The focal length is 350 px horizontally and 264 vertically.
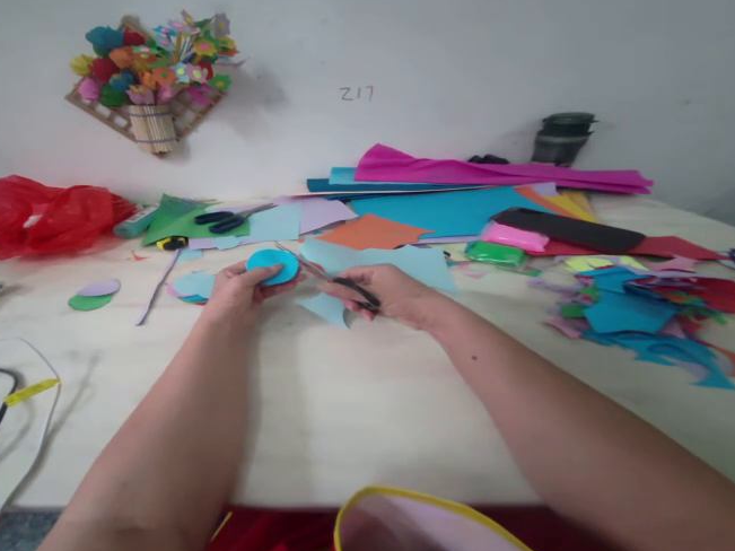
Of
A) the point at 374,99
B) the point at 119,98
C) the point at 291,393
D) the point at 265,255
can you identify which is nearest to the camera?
the point at 291,393

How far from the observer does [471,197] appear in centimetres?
72.2

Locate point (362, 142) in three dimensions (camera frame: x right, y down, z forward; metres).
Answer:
(-0.009, -0.369, 0.736)

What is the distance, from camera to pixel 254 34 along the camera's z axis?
533 millimetres

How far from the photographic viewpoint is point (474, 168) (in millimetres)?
749

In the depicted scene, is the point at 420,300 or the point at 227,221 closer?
the point at 420,300

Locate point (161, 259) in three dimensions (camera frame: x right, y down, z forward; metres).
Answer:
(-0.326, -0.030, 0.507)

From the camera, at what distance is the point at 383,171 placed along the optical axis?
30.09 inches

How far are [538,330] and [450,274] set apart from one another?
12.7 cm

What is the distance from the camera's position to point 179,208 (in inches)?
26.46

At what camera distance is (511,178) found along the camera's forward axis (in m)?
0.751

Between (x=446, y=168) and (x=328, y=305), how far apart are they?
0.515 m

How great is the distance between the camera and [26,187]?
48.8 cm

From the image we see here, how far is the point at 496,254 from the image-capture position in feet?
1.799

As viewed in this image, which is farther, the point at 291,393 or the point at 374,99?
the point at 374,99

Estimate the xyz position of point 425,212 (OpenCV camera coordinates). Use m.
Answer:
(0.094, -0.145, 0.654)

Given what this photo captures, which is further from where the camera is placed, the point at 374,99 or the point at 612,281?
the point at 374,99

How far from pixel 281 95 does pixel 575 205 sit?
1.898 ft

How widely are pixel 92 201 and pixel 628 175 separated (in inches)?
39.20

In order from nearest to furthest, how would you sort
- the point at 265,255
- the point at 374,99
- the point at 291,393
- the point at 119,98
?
the point at 291,393
the point at 265,255
the point at 119,98
the point at 374,99

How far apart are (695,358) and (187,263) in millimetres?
564

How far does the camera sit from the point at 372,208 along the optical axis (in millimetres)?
671

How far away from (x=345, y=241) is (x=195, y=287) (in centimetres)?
25.8
